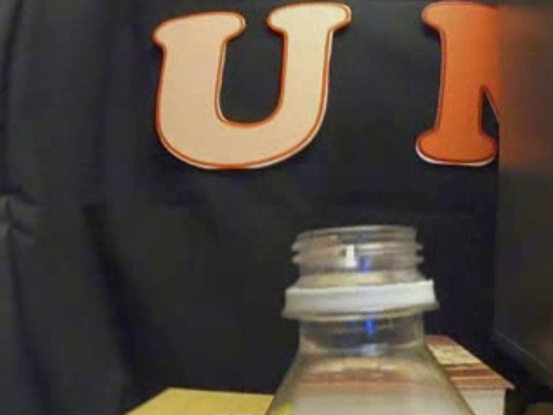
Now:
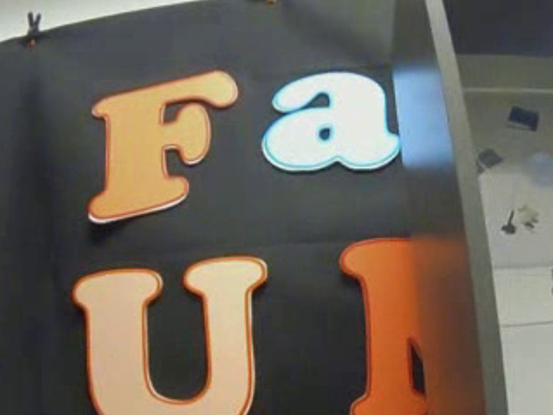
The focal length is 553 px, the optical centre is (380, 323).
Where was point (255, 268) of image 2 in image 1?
[340, 12]
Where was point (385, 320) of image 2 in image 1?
[461, 68]
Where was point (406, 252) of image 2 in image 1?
[488, 15]
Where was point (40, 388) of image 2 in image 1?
[103, 126]
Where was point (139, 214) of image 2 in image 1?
out of view
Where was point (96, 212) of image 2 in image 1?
out of view
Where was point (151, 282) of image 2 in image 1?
[234, 22]
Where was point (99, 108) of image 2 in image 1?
out of view
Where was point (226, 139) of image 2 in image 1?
out of view
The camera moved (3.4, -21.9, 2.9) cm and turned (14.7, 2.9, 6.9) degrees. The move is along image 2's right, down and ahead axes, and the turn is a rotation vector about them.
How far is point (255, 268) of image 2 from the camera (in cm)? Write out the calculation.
Match in image 1: (340, 12)
Lens distortion: too large to triangulate
Depth ~ 79.2 cm
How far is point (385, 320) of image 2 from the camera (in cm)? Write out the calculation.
Match in image 1: (461, 68)
Lens distortion: too large to triangulate
Depth ~ 77.5 cm
